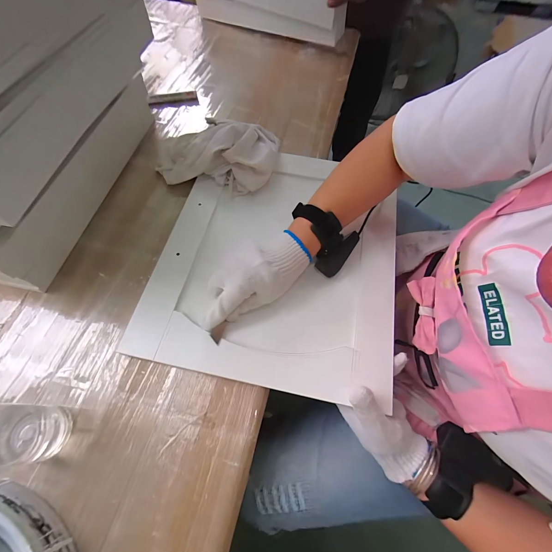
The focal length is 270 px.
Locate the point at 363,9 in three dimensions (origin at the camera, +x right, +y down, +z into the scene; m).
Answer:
(0.215, -0.655, 0.665)

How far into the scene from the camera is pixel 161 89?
23.86 inches

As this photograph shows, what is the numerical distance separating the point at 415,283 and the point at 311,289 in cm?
13.5

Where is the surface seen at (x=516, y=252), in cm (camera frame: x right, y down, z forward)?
(19.8, -1.9, 21.9)

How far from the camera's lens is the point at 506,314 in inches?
8.87

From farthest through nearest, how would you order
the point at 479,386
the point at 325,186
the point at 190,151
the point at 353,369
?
1. the point at 190,151
2. the point at 325,186
3. the point at 353,369
4. the point at 479,386

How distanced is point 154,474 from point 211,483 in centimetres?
6.1

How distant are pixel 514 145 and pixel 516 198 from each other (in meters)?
0.045

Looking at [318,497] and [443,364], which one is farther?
[318,497]

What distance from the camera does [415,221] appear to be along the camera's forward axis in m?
0.556

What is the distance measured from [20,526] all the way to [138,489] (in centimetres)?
9.4

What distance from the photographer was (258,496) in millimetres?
320

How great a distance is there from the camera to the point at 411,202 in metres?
0.556

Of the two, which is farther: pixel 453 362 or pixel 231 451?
pixel 231 451

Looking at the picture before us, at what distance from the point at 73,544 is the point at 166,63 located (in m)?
0.858

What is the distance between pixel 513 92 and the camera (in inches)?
8.10

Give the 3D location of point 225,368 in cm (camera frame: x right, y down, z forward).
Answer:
(-6.1, 11.3, 32.1)

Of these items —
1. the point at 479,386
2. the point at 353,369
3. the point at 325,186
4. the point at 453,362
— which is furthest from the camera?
the point at 325,186

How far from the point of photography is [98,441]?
0.294 metres

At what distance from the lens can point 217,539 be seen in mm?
256

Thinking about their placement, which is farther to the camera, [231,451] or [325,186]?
[325,186]

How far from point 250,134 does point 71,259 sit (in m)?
0.339

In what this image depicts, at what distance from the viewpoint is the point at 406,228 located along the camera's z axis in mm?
565
